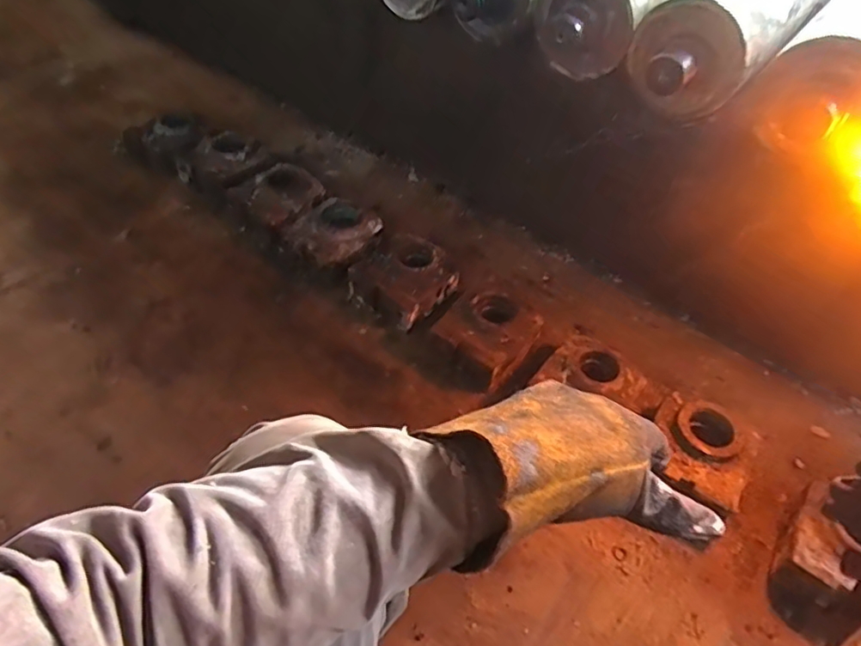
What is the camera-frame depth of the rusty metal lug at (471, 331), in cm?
100.9
